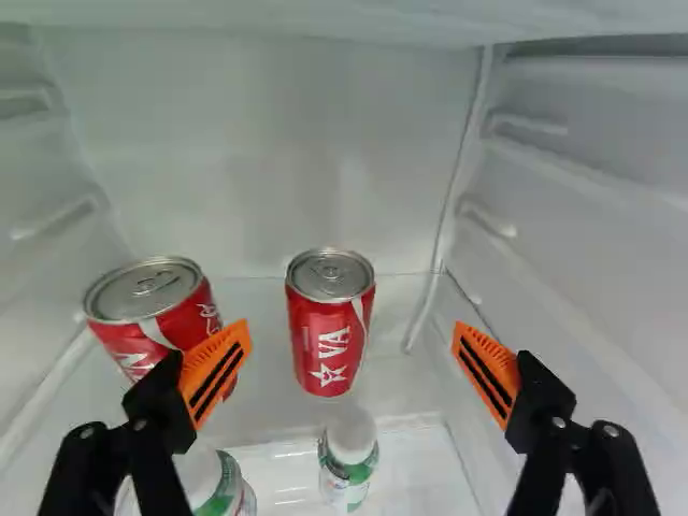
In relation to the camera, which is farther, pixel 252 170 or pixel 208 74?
pixel 252 170

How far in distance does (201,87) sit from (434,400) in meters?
0.442

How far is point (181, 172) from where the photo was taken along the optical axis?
263 millimetres

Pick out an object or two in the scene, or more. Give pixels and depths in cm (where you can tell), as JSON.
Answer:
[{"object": "small bottle", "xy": [346, 457], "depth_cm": 19.9}, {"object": "red can", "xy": [330, 328]}, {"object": "white ledge", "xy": [262, 414]}]

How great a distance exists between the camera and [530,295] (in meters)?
0.217

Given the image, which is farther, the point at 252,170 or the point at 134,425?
the point at 252,170

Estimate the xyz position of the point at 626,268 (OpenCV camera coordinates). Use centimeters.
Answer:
(16.0, -0.1, 14.8)

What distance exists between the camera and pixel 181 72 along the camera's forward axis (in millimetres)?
215

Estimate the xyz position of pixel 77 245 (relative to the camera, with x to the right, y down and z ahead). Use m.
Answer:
(-0.248, -0.022, 0.223)

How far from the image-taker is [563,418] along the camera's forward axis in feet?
0.353

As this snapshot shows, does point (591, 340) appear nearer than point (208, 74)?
Yes

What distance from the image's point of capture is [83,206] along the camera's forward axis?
0.762 feet

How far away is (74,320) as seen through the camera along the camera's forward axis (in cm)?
21.7

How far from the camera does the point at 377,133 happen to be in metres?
0.268

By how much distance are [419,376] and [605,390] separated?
0.239 meters

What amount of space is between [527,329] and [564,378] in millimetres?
45

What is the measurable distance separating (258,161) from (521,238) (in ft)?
0.873

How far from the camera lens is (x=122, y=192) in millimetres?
263
